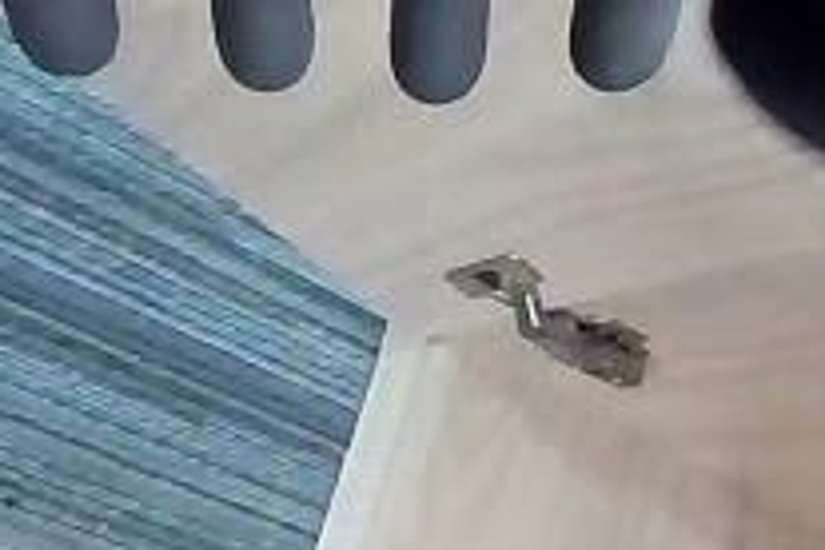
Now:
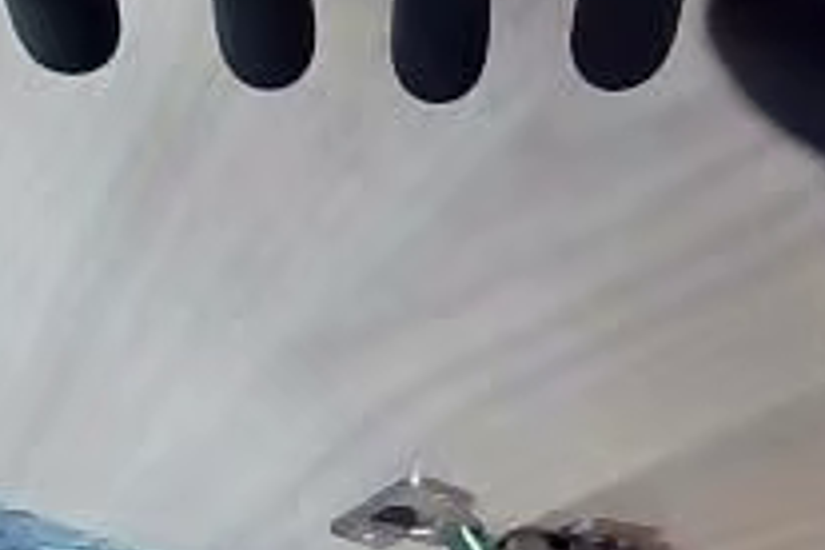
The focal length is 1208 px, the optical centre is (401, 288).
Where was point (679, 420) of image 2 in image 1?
[681, 261]
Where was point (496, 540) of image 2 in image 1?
[545, 311]
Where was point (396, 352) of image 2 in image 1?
[536, 174]
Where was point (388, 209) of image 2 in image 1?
[566, 95]
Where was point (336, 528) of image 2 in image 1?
[448, 275]
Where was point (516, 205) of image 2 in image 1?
[634, 114]
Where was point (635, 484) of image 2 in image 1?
[644, 296]
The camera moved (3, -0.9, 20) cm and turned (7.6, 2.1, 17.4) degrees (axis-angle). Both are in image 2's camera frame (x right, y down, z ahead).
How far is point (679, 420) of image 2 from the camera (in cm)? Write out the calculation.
In image 1: (681, 261)
Lens distortion: small
Corrected for the turn = (681, 261) rotated by (-7.6, -2.1, -17.4) degrees = (639, 343)
Shift in y = 343 − 420 = -77 px
Pixels from centre = 343 − 288 = 55 px
Depth = (focal length × move down − pixels from centre × move ahead) ÷ shift = (1208 × (-0.9) − 55 × 20) ÷ (-77) = (-1087.2 − 1100) ÷ (-77) = -2187.2 ÷ (-77) = 28.4 cm
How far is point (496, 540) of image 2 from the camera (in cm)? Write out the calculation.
In image 1: (545, 311)
Lens distortion: small
Corrected for the turn = (545, 311) rotated by (-7.6, -2.1, -17.4) degrees = (527, 432)
Shift in y = 432 − 540 = -108 px
Pixels from centre = 432 − 288 = 144 px
Depth = (focal length × move down − pixels from centre × move ahead) ÷ shift = (1208 × (-0.9) − 144 × 20) ÷ (-108) = (-1087.2 − 2880) ÷ (-108) = -3967.2 ÷ (-108) = 36.7 cm
